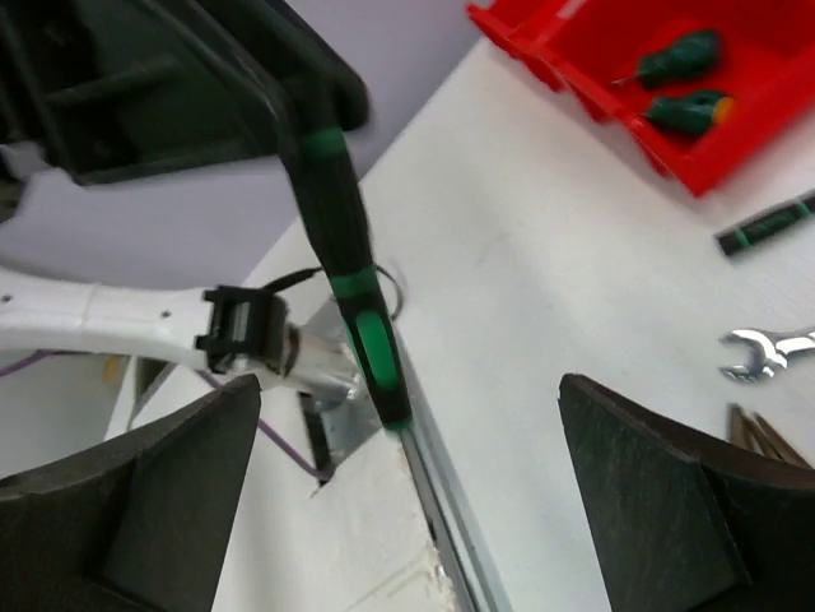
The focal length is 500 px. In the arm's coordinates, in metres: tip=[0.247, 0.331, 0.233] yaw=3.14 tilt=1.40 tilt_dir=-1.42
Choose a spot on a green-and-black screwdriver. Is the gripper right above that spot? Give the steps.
Green-and-black screwdriver: at (352, 296)
Going straight down, the gripper lands at: (675, 485)
Gap right in the picture: about 0.010 m (measured parallel to the ground, though from here the point appears left of the landing spot)
Gap up in the picture: about 0.015 m
Picture right, in the arm's axes = (cos(yaw), sin(yaw)) = (cos(3.14), sin(3.14)) = (-1.000, 0.002)
Picture up, in the arm's axes = (-sin(yaw), cos(yaw)) = (-0.002, -1.000)
Move = gap right * picture right + gap up * picture up = 0.010 * (-1.000, 0.002) + 0.015 * (-0.002, -1.000) = (-0.010, -0.015) m
New position = tip + move = (0.247, 0.331) + (-0.010, -0.015) = (0.237, 0.316) m
Distance to move = sqrt((-0.010)^2 + (-0.015)^2) = 0.018 m
Lined up (within 0.02 m)? 0.018 < 0.02, so yes
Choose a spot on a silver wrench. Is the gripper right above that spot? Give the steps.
Silver wrench: at (768, 349)
Going straight down, the gripper lands at: (675, 485)
Gap right in the picture: about 0.072 m
Gap up in the picture: about 0.068 m
Picture right, in the arm's axes = (cos(yaw), sin(yaw)) = (cos(3.14), sin(3.14)) = (-1.000, 0.002)
Picture up, in the arm's axes = (-sin(yaw), cos(yaw)) = (-0.002, -1.000)
Move = gap right * picture right + gap up * picture up = 0.072 * (-1.000, 0.002) + 0.068 * (-0.002, -1.000) = (-0.072, -0.068) m
New position = tip + move = (0.247, 0.331) + (-0.072, -0.068) = (0.175, 0.263) m
Distance to move = sqrt((-0.072)^2 + (-0.068)^2) = 0.099 m
Lined up (within 0.02 m)? 0.099 >= 0.02, so no
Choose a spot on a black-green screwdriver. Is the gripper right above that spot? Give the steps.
Black-green screwdriver: at (768, 225)
Going straight down, the gripper lands at: (675, 485)
Gap right in the picture: about 0.097 m
Gap up in the picture: about 0.140 m
Picture right, in the arm's axes = (cos(yaw), sin(yaw)) = (cos(3.14), sin(3.14)) = (-1.000, 0.002)
Picture up, in the arm's axes = (-sin(yaw), cos(yaw)) = (-0.002, -1.000)
Move = gap right * picture right + gap up * picture up = 0.097 * (-1.000, 0.002) + 0.140 * (-0.002, -1.000) = (-0.097, -0.140) m
New position = tip + move = (0.247, 0.331) + (-0.097, -0.140) = (0.150, 0.191) m
Distance to move = sqrt((-0.097)^2 + (-0.140)^2) = 0.170 m
Lined up (within 0.02 m)? 0.170 >= 0.02, so no
